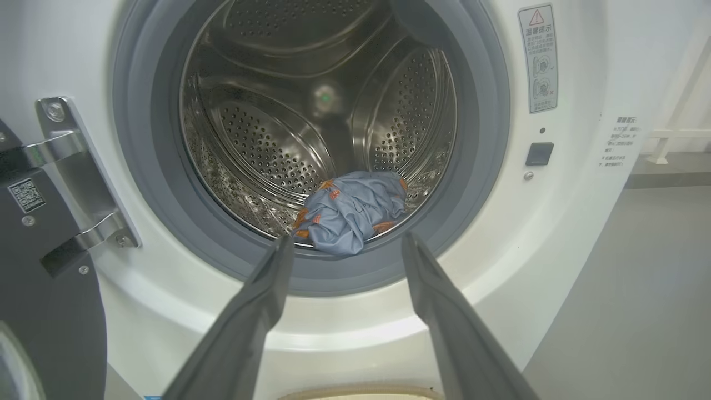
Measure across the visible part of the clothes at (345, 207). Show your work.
Real size ≈ 10.0 cm
Edge pixels: (325, 182), (370, 237)
Size in pixels = sqrt((370 - 325)^2 + (237 - 182)^2) = 71 px
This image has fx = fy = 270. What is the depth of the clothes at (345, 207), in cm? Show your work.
Distance = focal length * real size / size in pixels = 270 * 10.0 / 71 = 38.0 cm
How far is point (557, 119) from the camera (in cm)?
23.4
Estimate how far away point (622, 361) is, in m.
0.509
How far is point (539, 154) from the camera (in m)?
0.248
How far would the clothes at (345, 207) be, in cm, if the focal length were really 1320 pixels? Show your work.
Distance = focal length * real size / size in pixels = 1320 * 10.0 / 71 = 185.9 cm
